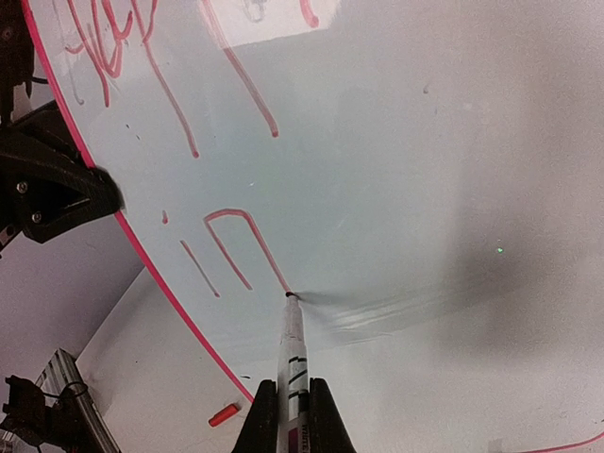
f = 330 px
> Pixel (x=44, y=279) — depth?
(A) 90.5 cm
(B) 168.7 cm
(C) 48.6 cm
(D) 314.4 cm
C
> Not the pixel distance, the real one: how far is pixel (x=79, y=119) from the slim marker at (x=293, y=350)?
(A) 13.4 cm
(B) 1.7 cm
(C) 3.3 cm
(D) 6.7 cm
A
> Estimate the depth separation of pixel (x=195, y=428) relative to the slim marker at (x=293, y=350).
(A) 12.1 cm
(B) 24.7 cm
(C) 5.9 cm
B
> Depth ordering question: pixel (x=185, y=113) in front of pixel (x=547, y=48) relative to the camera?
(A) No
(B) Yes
A
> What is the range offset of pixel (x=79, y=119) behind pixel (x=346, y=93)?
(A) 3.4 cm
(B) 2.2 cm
A
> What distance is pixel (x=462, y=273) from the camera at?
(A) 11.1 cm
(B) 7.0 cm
A
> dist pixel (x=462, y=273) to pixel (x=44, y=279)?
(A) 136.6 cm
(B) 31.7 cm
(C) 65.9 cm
C
